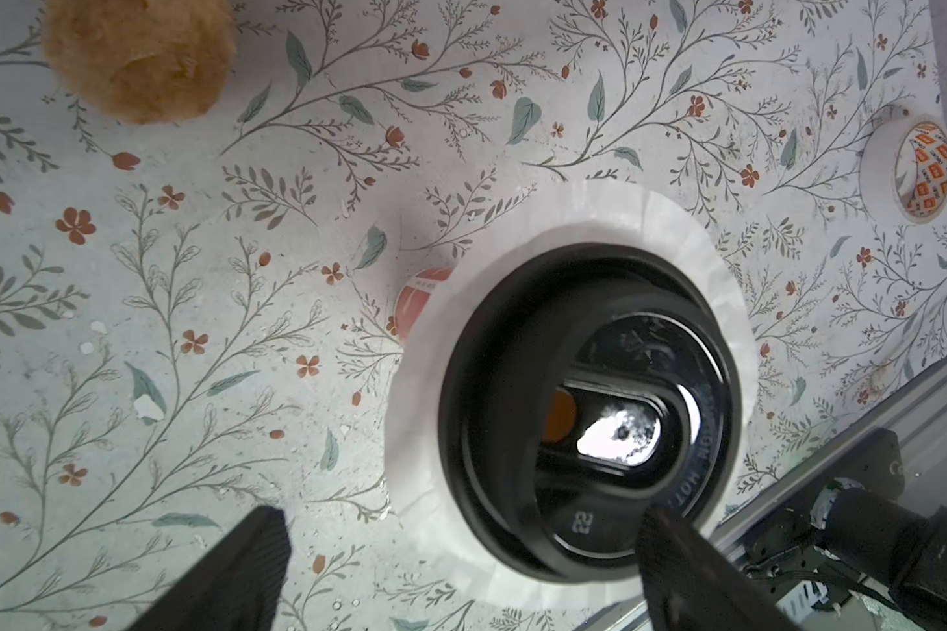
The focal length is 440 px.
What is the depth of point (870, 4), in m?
0.379
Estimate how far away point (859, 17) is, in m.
0.377
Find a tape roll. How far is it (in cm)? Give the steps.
Position in the image: (911, 171)
Edge pixels: (906, 109), (906, 219)
Size in the image = 219 - 109 = 110 px
Physical size ~ 9.4 cm
Distance from the camera = focal length * physical size / size in the image = 440 * 9.4 / 110 = 37.6 cm
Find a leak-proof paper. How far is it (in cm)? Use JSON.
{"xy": [419, 434], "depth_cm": 11.4}
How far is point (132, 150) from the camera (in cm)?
23.3
